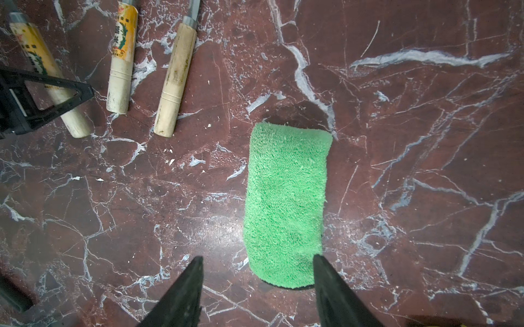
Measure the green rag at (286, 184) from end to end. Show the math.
Physical span ~ 15.7 cm
Edges: (277, 285), (292, 127)
Apparent span = sqrt((292 - 277)**2 + (285 - 127)**2) = 159 px
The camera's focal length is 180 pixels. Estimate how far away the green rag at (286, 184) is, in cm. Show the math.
Distance = focal length * physical span / apparent span = 180 * 15.7 / 159 = 17.8 cm
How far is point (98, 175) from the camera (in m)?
0.304
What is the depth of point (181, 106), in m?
0.251
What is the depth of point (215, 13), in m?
0.223
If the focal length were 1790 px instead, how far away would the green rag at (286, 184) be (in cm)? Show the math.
Distance = focal length * physical span / apparent span = 1790 * 15.7 / 159 = 176.7 cm
